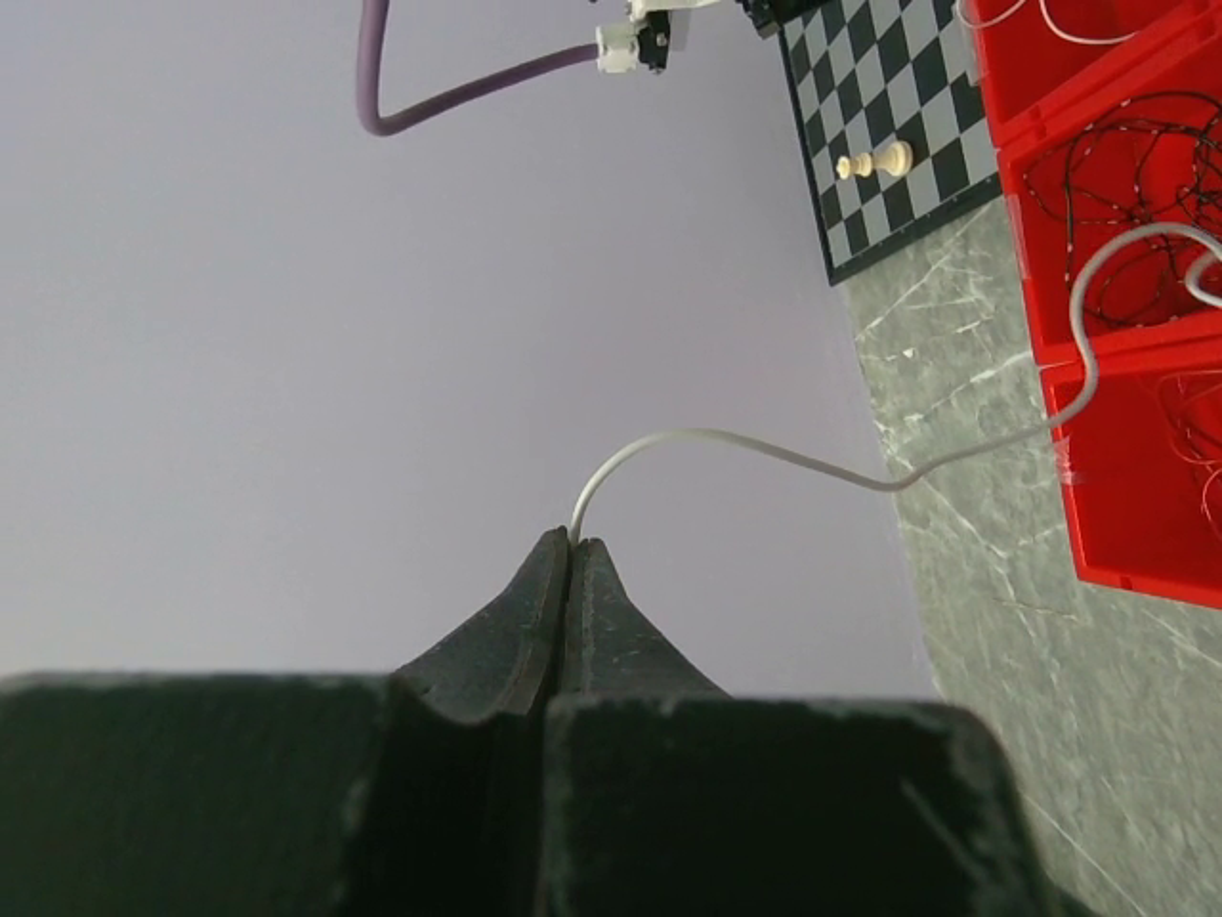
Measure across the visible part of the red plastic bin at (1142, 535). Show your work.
True span: about 12.0 cm
Opposite edges: (1137, 352), (1137, 591)
Apparent span = 591 - 352 = 239 px
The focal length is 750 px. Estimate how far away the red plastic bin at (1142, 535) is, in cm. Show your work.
Depth = focal length * true span / apparent span = 750 * 12.0 / 239 = 37.7 cm
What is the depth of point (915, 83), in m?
0.546
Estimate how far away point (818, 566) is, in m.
0.747
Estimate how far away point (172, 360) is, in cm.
67.8
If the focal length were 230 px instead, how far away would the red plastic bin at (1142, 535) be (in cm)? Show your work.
Depth = focal length * true span / apparent span = 230 * 12.0 / 239 = 11.5 cm
